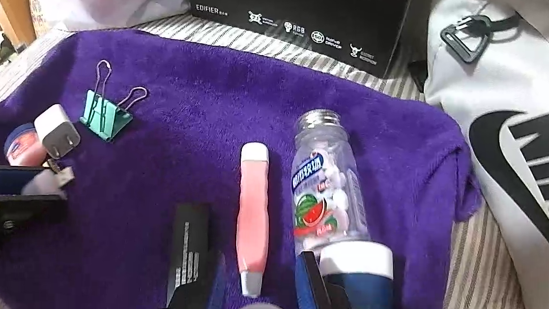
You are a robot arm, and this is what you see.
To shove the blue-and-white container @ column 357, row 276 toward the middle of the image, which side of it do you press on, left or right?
Right.
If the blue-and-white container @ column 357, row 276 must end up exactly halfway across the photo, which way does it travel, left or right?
Left.
